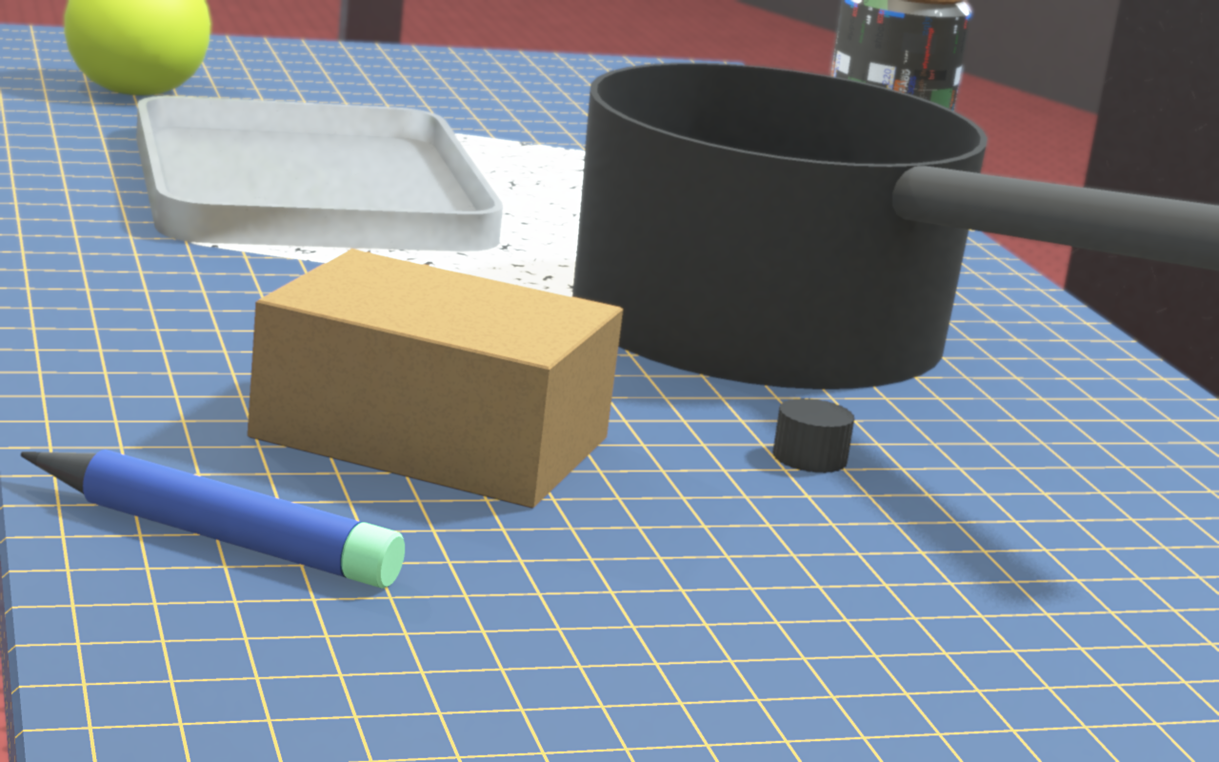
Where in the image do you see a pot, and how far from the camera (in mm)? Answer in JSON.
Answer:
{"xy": [812, 230], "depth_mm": 869}

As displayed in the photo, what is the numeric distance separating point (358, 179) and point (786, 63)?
152.74 inches

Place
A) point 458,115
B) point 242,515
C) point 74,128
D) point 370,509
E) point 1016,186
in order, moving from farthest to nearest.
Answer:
point 458,115, point 74,128, point 1016,186, point 370,509, point 242,515

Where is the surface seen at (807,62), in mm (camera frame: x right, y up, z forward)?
(442, 712, 4931)

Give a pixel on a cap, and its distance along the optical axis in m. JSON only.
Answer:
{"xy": [813, 435], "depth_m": 0.807}

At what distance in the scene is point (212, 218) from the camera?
3.213 ft

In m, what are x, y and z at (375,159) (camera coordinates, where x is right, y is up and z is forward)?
(-0.120, 0.114, 1.136)

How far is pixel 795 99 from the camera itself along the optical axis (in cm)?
101.8

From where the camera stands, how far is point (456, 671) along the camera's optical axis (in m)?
0.637

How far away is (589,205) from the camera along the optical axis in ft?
3.038

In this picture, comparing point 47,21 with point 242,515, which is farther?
point 47,21

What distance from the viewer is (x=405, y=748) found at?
0.594m

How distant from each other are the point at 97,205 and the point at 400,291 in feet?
0.934

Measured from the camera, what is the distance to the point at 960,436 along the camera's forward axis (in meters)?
0.865

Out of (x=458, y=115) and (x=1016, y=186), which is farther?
(x=458, y=115)

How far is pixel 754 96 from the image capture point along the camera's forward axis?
3.340 ft

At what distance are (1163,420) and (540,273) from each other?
0.282 metres

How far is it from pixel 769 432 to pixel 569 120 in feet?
1.546

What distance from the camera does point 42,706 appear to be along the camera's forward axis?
23.33 inches
